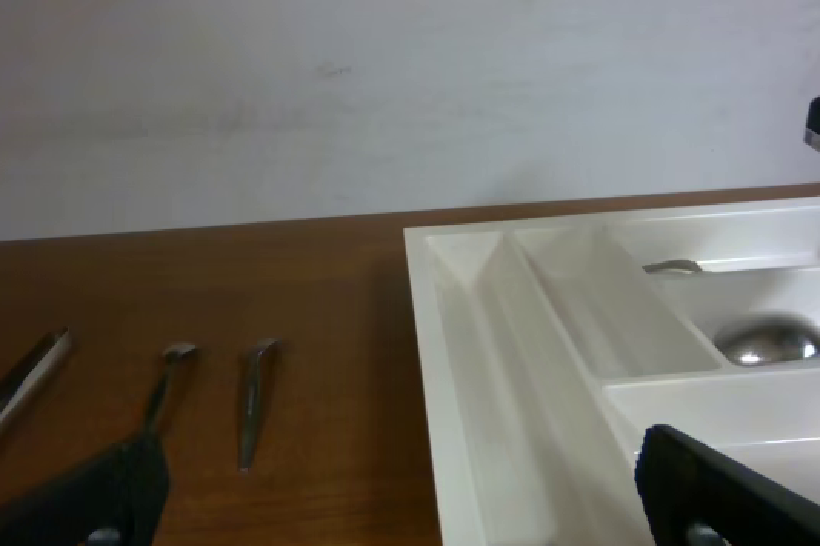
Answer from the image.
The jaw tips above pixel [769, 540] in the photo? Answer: yes
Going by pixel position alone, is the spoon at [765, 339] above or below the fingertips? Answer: above
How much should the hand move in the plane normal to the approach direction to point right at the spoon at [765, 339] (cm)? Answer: right by 26.6 and down by 13.0
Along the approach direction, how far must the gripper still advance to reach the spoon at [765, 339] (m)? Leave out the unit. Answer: 0.240
